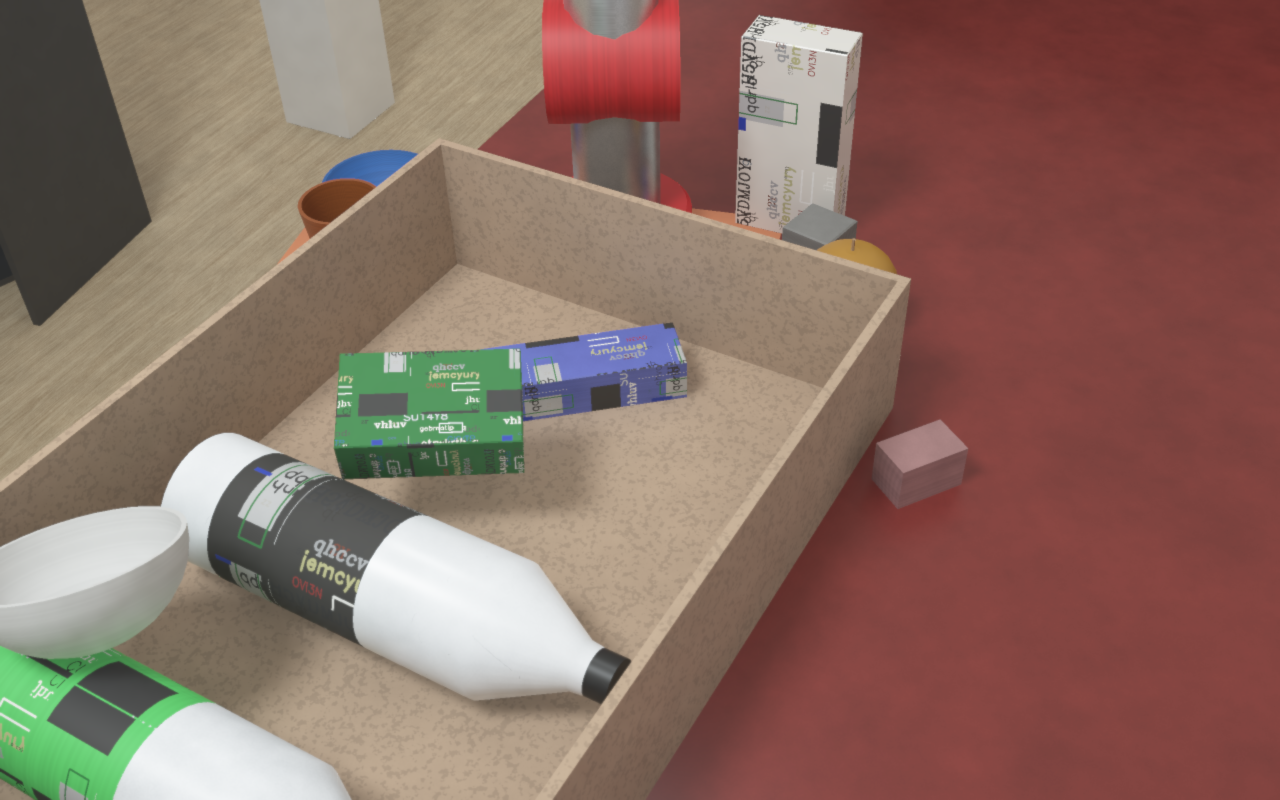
| the block at <919, 463> distance to camera | 91.1 centimetres |
| the bottle at <384, 575> vs the box at <794, 120> farther | the box |
| the surface at <783, 258> camera distance | 96.2 centimetres |
| real distance the surface at <694, 98> to the surface at <405, 182> | 41.6 centimetres |
